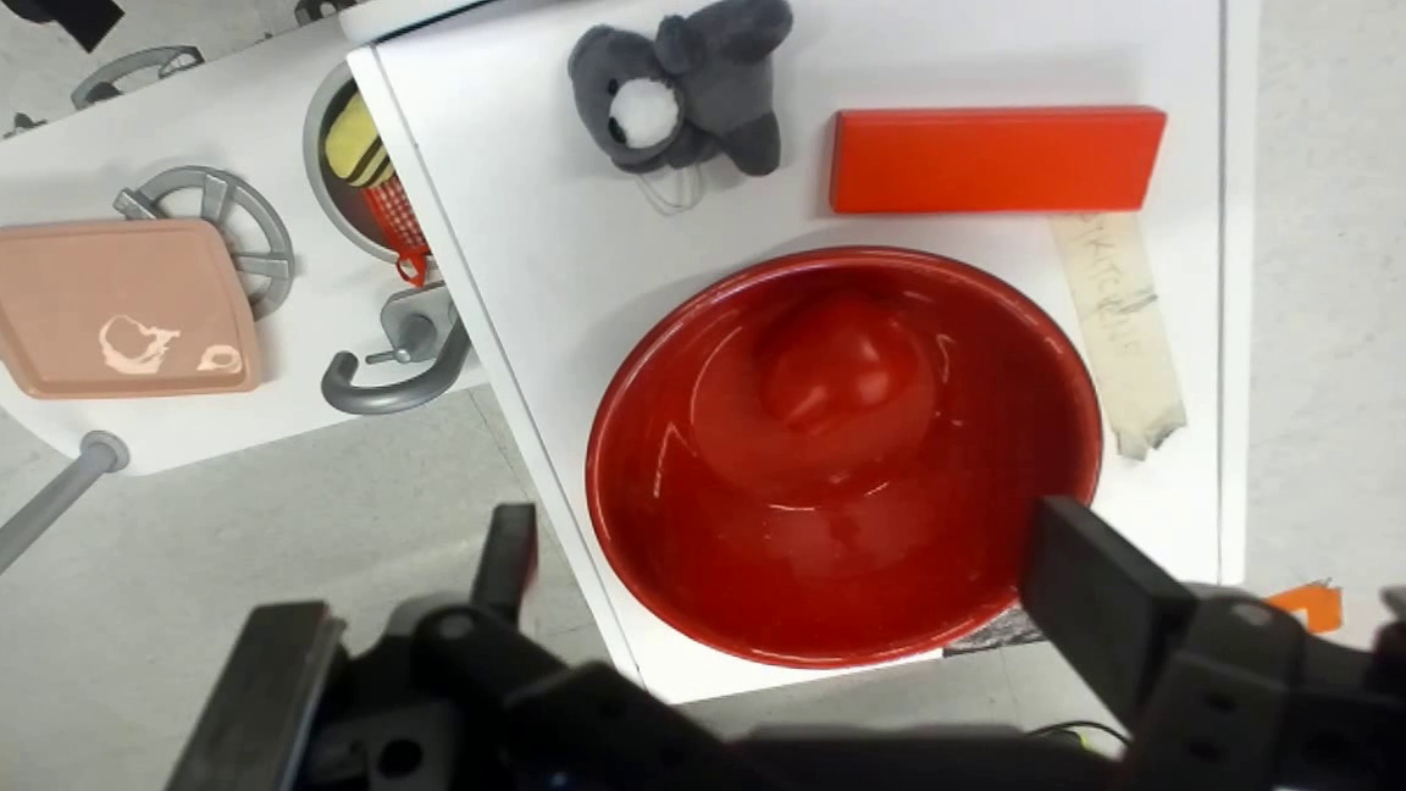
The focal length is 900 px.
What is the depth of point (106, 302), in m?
0.726
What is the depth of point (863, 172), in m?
0.269
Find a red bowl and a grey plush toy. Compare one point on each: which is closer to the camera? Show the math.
Red bowl: pixel (819, 598), depth: about 32.6 cm
Grey plush toy: pixel (687, 86), depth: about 24.4 cm
Compare the depths: 24.4 < 32.6
Closer: grey plush toy
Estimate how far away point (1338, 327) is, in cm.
115.2
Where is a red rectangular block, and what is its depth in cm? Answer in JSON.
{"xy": [996, 160], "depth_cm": 26.6}
